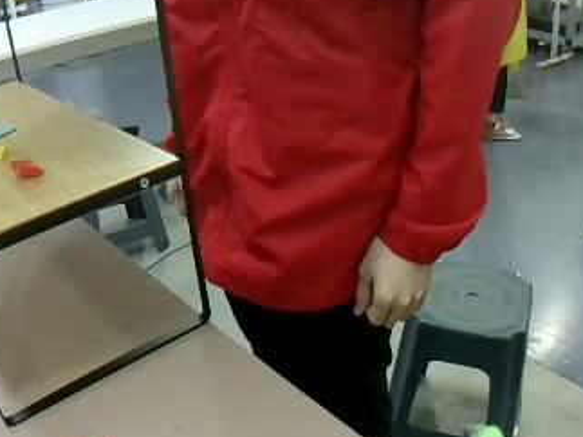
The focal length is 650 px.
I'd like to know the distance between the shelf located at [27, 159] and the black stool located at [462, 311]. 995 mm
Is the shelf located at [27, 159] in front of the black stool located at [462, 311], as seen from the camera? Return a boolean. true
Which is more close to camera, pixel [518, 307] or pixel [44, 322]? Pixel [44, 322] is in front.
